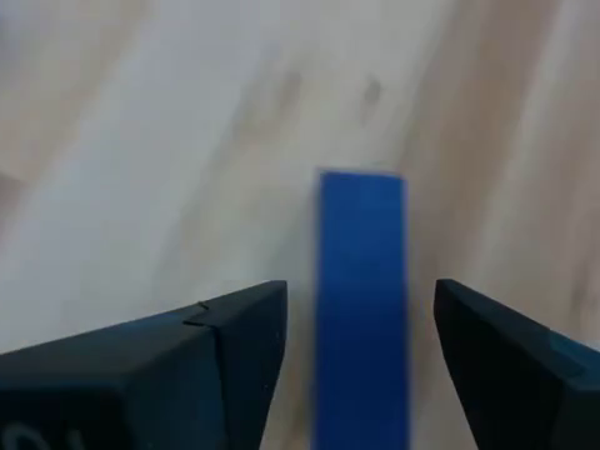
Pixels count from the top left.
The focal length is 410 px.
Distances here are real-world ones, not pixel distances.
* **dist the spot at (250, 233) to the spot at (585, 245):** 0.106 m.
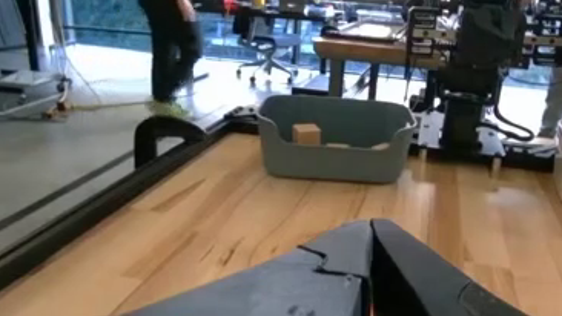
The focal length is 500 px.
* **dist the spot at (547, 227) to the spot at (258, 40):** 4.226 m.
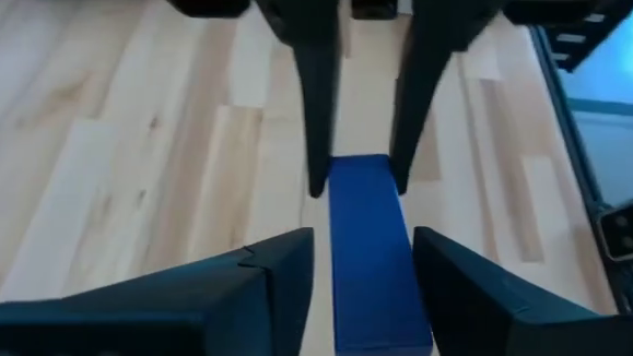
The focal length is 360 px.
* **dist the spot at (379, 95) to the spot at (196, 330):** 0.367 m.
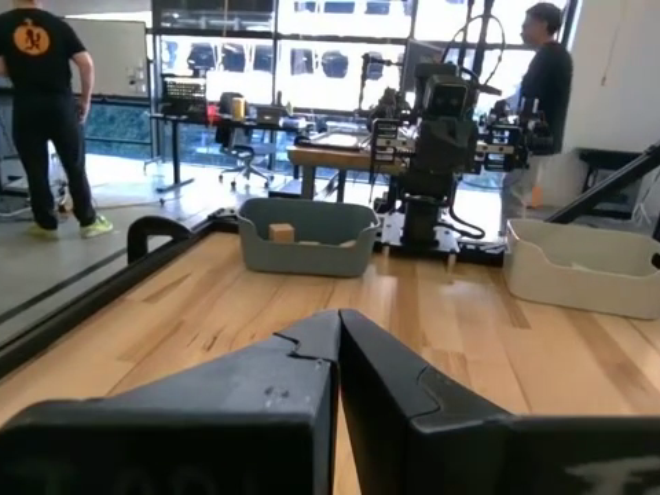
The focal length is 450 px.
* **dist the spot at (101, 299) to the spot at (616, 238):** 0.711 m.
